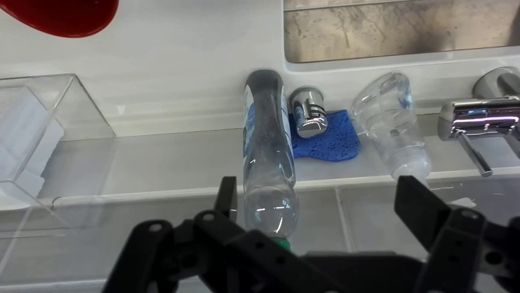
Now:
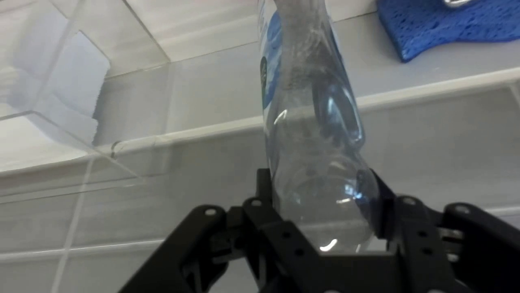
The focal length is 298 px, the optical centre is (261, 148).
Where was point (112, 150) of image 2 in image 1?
[52, 204]
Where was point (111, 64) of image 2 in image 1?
[64, 132]
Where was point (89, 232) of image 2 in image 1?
[17, 273]
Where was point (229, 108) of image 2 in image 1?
[156, 181]
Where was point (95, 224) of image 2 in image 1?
[23, 266]
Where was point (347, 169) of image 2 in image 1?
moved
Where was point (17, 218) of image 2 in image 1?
out of view
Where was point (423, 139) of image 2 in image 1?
hidden
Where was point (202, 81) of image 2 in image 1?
[138, 156]
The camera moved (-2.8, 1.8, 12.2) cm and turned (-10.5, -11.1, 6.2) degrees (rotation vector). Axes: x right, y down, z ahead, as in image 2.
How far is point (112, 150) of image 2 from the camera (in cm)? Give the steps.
Same point in image 1: (52, 204)
Lens distortion: small
With the camera's turn undone = (52, 204) rotated by (10.5, 11.1, -6.2) degrees = (135, 162)
Parallax in x = 135 − 112 = 23 px
Pixels from centre = 135 − 261 = -126 px
Depth = (focal length × move right − pixels from centre × move ahead) ÷ parallax = (298 × (-2.8) − (-126) × 12.2) ÷ 23 = (-834.4 − (-1537.2)) ÷ 23 = 702.8 ÷ 23 = 30.6 cm
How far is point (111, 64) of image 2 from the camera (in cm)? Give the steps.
Same point in image 1: (64, 132)
Lens distortion: small
With the camera's turn undone = (64, 132) rotated by (10.5, 11.1, -6.2) degrees = (132, 97)
Parallax in y = 97 − 64 = 33 px
Pixels from centre = 97 − 148 = -51 px
Depth = (focal length × move down − pixels from centre × move ahead) ÷ parallax = (298 × 1.8 − (-51) × 12.2) ÷ 33 = (536.4 − (-622.2)) ÷ 33 = 1158.6 ÷ 33 = 35.1 cm
